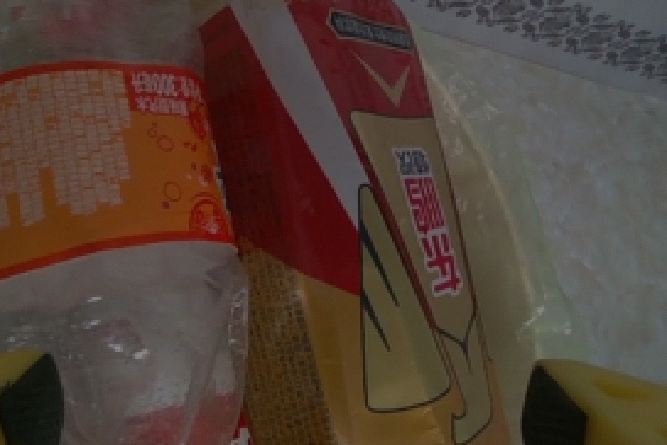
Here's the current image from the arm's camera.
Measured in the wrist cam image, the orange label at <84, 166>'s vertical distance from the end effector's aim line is 15 millimetres up.
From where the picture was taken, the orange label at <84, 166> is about 125 millimetres away.
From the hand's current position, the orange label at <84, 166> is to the left.
